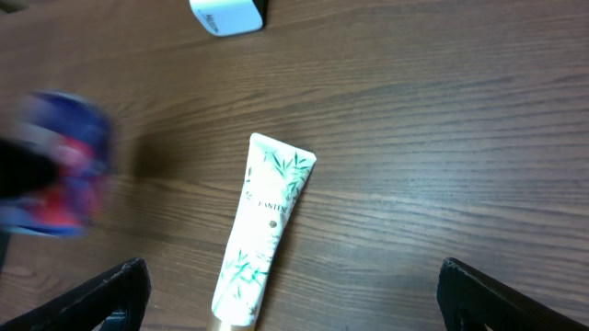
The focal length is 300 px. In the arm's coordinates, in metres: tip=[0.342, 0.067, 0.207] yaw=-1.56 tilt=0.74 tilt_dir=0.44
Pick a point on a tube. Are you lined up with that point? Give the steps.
Tube: pixel (279, 166)
Spot straight below the gripper: (372, 246)
Offset right in the picture ≈ -0.082 m
Offset up in the picture ≈ 0.079 m
Picture right, in the arm's axes = (cos(yaw), sin(yaw)) = (cos(-1.56), sin(-1.56)) = (0.011, -1.000)
Picture up, in the arm's axes = (-sin(yaw), cos(yaw)) = (1.000, 0.011)
Move = offset right · picture right + offset up · picture up = -0.082 · (0.011, -1.000) + 0.079 · (1.000, 0.011) = (0.078, 0.083) m
Goal = tip + move = (0.342, 0.067) + (0.078, 0.083) = (0.420, 0.150) m
Distance to move = √(0.078² + 0.083²) = 0.114 m
Lined up (within 0.02 m)? 0.114 ≥ 0.02, so no
